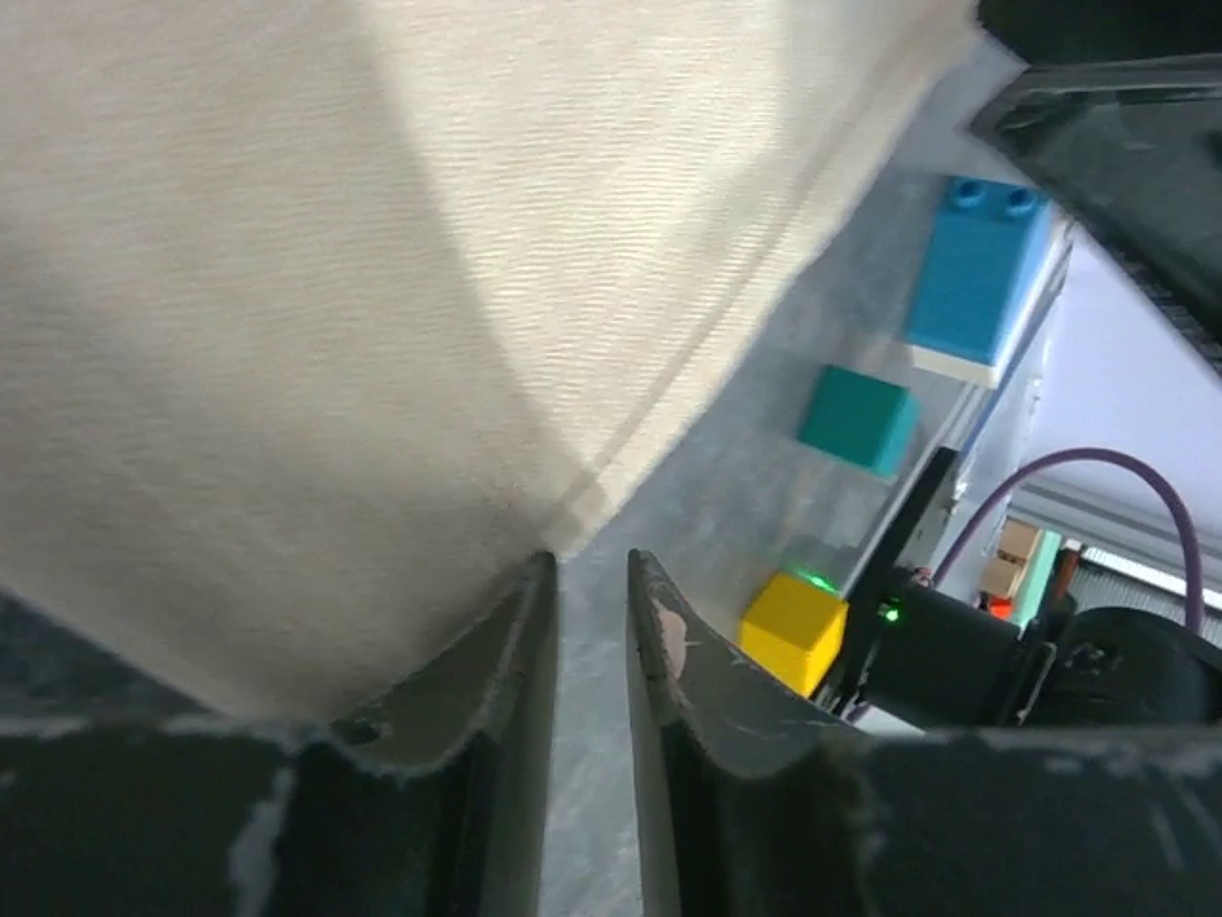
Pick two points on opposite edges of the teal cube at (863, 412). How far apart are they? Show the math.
Physical span ≈ 2.5 cm
Edge pixels: (845, 459), (877, 379)
Span in the image = √((877 − 845)² + (459 − 379)²) = 86 px
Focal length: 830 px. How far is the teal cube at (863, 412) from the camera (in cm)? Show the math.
Depth = focal length × physical span ÷ span in the image = 830 × 2.5 ÷ 86 = 24.1 cm
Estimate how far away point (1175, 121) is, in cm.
13.6
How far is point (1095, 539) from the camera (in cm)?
67.4
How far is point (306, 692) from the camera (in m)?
0.117
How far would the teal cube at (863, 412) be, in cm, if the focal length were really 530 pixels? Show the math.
Depth = focal length × physical span ÷ span in the image = 530 × 2.5 ÷ 86 = 15.4 cm
